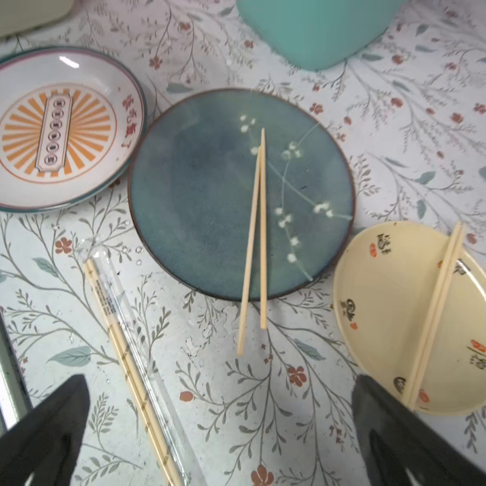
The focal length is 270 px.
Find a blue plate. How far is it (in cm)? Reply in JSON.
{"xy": [190, 186], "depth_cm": 27.3}
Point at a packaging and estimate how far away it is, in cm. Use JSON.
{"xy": [90, 252], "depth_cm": 25.5}
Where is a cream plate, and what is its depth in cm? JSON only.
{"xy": [44, 122], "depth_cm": 29.7}
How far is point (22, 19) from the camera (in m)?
0.337
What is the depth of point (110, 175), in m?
0.262
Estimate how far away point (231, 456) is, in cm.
20.6
